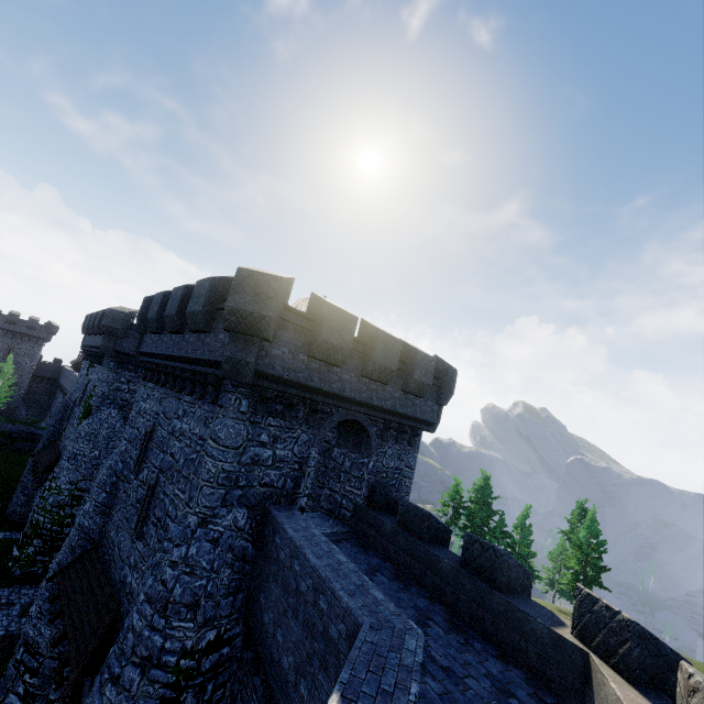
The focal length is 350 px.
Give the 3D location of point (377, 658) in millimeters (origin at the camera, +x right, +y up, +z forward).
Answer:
(369, -4375, 5027)

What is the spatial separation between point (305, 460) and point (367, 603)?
19.2 feet

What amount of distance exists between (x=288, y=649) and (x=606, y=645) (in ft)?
20.3

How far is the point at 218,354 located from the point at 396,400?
23.9 ft

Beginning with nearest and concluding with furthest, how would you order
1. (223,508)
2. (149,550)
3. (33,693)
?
(223,508) < (149,550) < (33,693)

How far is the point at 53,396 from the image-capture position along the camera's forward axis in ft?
209

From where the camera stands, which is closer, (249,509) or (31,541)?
(249,509)

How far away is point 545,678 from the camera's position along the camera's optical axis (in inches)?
279

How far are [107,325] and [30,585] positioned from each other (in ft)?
52.4

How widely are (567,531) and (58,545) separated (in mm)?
52230

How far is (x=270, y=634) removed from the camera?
27.7 ft

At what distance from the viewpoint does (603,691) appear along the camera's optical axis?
5930 millimetres

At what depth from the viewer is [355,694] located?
4270 millimetres

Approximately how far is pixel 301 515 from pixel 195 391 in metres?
5.48

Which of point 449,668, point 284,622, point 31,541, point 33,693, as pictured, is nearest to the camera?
point 449,668

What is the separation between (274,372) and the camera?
10.4 m

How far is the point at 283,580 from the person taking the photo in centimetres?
868

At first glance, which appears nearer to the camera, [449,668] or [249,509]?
[449,668]

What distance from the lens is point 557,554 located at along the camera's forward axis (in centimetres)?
5484

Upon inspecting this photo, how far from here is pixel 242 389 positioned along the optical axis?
34.0ft

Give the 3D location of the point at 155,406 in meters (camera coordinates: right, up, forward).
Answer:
(-8.08, -2.24, 14.48)

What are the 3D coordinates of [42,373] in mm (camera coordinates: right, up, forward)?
(-54980, -3809, 62500)

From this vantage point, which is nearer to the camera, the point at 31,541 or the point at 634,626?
the point at 634,626
